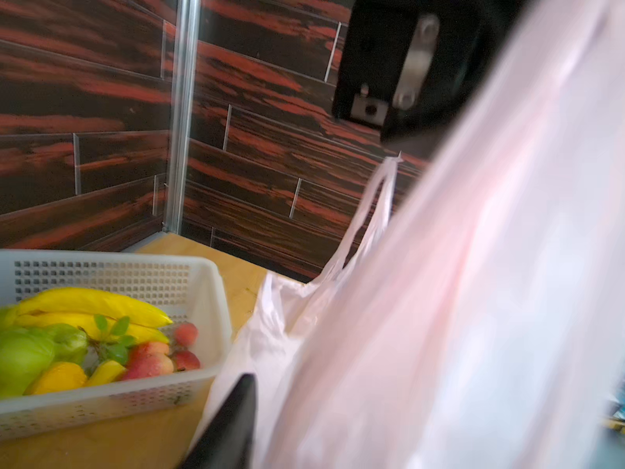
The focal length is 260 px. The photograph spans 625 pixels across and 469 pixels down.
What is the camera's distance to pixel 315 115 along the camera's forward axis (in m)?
0.656

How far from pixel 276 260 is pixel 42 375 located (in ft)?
1.810

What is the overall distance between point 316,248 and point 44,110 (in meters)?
0.604

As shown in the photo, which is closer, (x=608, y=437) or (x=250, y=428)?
(x=250, y=428)

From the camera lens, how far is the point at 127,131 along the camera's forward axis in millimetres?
567

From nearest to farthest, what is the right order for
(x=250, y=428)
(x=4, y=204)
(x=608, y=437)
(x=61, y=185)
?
(x=250, y=428) < (x=4, y=204) < (x=61, y=185) < (x=608, y=437)

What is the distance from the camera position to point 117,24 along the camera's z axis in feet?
1.569

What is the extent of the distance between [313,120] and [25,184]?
553 millimetres

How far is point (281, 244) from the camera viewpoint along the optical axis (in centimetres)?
78.6

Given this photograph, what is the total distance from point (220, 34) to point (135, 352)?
2.182ft

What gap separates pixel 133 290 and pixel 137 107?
1.221ft

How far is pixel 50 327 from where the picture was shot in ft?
1.177

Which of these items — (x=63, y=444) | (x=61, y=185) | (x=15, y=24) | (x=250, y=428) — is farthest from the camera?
(x=61, y=185)

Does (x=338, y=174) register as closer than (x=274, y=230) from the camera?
Yes

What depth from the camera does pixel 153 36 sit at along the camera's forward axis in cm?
56.0

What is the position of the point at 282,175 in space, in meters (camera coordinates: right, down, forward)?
(-0.082, -0.149, 0.718)

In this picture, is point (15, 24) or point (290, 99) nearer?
point (15, 24)

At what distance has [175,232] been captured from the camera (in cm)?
81.8

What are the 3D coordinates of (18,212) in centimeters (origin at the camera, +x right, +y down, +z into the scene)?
(-46.8, -3.3, 41.2)

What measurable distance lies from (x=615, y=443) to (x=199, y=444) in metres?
0.930

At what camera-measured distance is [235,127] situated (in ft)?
2.292

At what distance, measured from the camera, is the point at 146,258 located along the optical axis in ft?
1.568

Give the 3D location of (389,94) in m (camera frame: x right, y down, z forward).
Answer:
(0.034, -0.057, 0.116)
